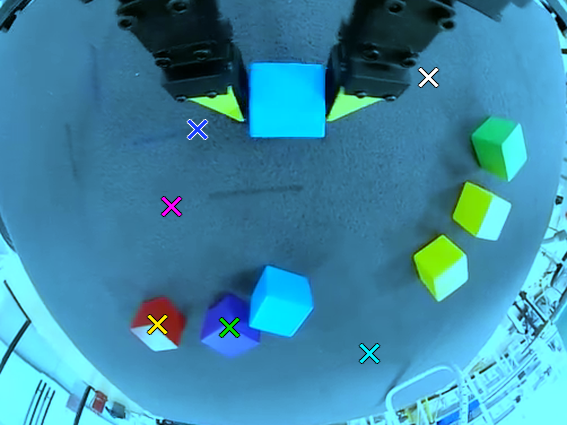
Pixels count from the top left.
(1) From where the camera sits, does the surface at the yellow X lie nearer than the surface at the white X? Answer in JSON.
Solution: {"estimate": false}
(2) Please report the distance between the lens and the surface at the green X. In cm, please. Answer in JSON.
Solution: {"estimate_cm": 13.5}
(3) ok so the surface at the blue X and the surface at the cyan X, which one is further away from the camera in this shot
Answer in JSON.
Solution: {"estimate": "surface at the cyan X"}
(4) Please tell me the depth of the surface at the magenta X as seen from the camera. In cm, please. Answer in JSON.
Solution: {"estimate_cm": 13.1}
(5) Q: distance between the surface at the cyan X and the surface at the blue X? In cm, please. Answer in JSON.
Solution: {"estimate_cm": 25.4}
